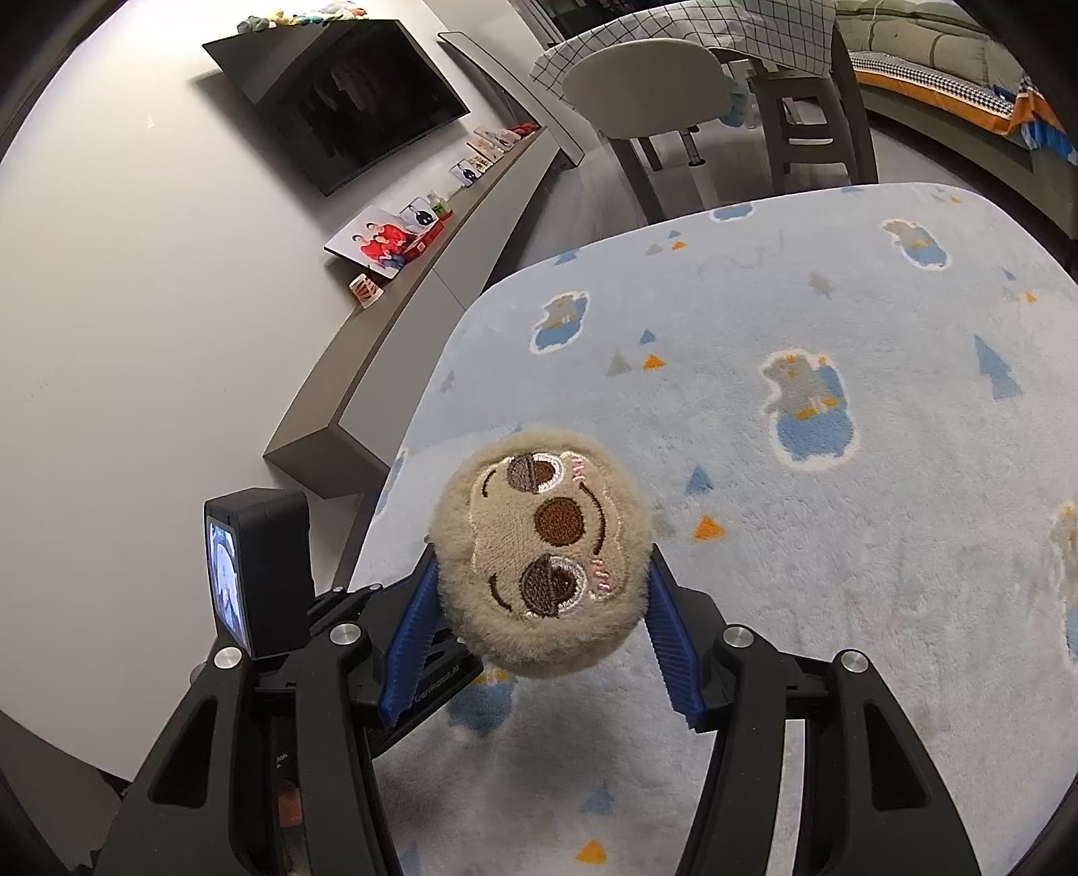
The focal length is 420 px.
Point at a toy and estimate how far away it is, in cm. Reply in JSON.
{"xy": [542, 552], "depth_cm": 10.4}
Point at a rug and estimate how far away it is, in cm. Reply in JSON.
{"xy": [842, 472], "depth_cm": 17.1}
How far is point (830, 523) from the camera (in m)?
0.162
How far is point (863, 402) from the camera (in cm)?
18.2
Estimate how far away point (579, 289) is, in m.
0.388
